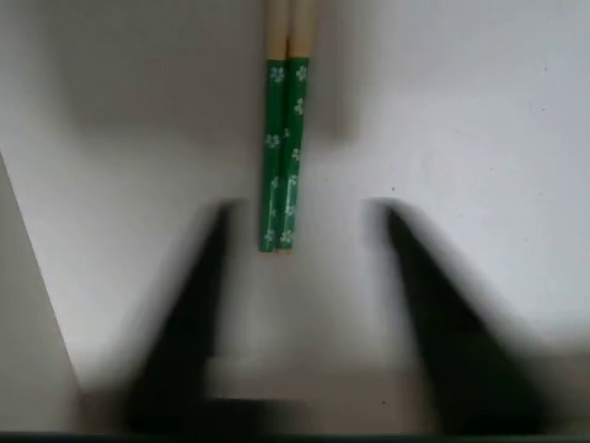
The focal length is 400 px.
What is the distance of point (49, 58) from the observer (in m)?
0.123

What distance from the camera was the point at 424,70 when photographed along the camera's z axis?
135mm

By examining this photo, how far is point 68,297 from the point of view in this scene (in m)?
0.166

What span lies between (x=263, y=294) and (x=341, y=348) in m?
0.049

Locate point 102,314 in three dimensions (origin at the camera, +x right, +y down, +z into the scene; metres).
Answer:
(-0.084, 0.041, 0.172)

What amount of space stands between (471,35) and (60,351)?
7.89 inches

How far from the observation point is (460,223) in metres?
0.166

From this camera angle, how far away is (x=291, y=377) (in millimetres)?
194

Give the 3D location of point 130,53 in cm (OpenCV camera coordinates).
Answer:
(-5.2, -5.3, 12.5)

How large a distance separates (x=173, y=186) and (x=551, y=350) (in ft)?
0.663

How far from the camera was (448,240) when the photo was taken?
0.169 meters

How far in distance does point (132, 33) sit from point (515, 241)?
0.167 meters

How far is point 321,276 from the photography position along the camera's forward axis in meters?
0.171

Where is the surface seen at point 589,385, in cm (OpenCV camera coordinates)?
(16.1, 9.0, 22.3)

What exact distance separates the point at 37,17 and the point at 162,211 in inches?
2.87

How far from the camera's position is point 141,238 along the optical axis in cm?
15.7

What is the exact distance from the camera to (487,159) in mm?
154

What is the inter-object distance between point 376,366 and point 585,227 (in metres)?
0.110
